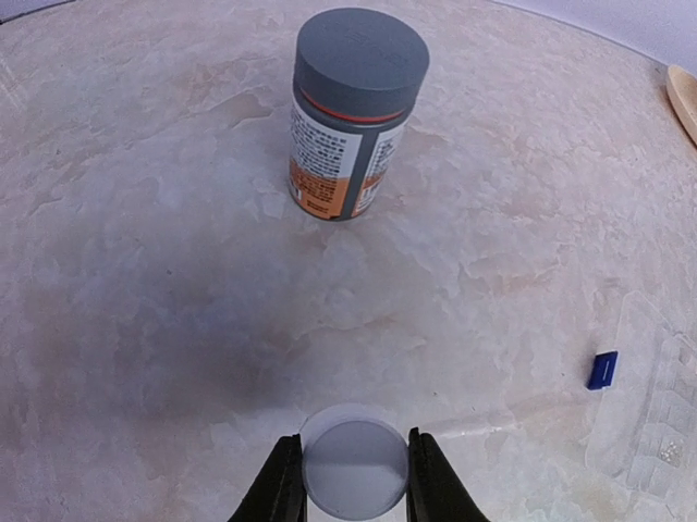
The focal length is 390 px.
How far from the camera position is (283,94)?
24.9 cm

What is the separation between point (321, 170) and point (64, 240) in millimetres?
163

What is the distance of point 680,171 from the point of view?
0.317 meters

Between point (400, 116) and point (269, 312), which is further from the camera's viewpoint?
point (269, 312)

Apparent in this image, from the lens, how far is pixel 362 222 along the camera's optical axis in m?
0.224

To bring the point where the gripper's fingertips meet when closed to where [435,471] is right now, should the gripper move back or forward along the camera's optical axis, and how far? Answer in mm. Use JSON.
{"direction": "back", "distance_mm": 22}

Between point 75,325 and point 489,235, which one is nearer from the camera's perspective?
point 75,325

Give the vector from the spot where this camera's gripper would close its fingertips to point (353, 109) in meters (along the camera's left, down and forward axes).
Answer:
(0.000, -0.106, 0.037)

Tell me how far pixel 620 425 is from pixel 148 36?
0.472 metres

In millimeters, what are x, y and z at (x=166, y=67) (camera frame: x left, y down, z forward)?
(140, -147, 244)

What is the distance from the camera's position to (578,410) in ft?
0.668

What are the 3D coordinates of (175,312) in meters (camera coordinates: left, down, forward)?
(0.092, 0.027, 0.188)

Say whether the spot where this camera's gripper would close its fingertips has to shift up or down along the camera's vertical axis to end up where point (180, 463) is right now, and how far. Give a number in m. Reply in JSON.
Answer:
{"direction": "down", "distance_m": 0.051}

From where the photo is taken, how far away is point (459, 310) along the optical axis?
21.4cm

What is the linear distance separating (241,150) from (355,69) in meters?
0.126

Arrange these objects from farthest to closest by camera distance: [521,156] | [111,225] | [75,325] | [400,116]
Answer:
[521,156] → [111,225] → [75,325] → [400,116]

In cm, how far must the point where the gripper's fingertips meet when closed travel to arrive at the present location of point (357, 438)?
1.1

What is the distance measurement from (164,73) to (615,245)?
1.223 feet

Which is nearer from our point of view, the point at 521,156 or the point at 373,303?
the point at 373,303

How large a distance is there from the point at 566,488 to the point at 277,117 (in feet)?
1.004

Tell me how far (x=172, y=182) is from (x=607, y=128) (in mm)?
382

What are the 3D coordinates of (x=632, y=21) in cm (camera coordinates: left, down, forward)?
(-42.0, -35.8, 38.3)

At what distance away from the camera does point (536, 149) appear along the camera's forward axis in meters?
0.272

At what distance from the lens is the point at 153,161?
216mm

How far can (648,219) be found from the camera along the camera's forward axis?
27.5 cm

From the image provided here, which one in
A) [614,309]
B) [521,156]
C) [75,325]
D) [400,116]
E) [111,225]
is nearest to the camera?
[400,116]

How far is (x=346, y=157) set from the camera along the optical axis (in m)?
0.158
